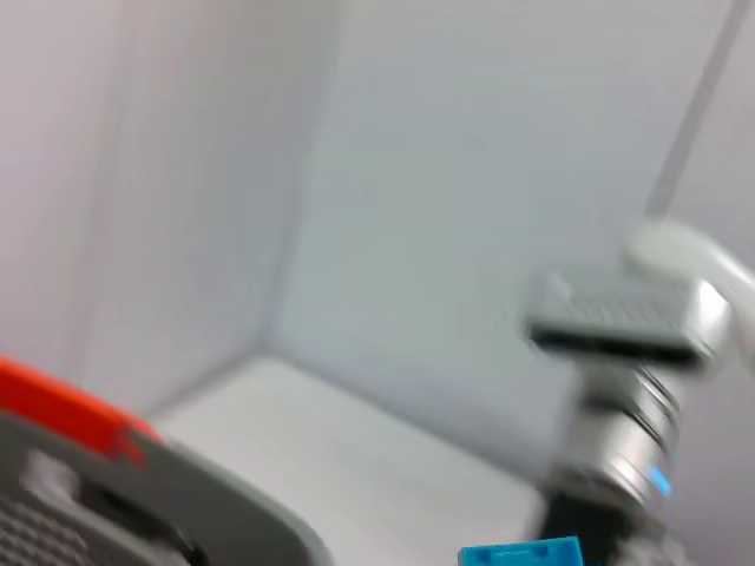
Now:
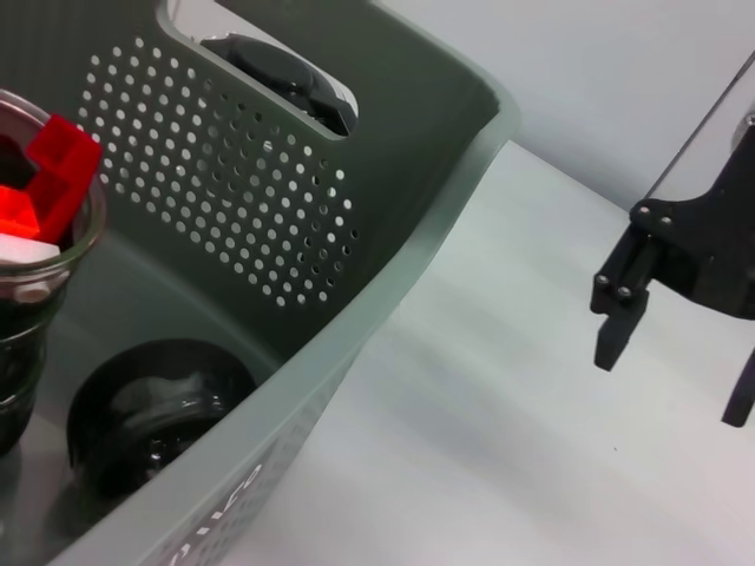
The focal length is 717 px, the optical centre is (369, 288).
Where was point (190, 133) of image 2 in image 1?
out of view
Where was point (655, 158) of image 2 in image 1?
[556, 450]
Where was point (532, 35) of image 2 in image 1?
[425, 352]
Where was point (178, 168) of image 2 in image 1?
out of view
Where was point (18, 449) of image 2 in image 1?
out of view
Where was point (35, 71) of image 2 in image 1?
out of view
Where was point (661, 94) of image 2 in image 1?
[547, 394]
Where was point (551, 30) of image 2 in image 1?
[440, 346]
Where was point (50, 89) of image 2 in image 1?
out of view
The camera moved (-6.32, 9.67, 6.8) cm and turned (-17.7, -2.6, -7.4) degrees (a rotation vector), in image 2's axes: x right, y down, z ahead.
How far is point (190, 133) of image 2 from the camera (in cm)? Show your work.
Match in image 1: out of view, so can't triangulate
Depth ≈ 37.0 cm
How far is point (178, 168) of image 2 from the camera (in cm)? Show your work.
Match in image 1: out of view, so can't triangulate
Depth ≈ 38.1 cm
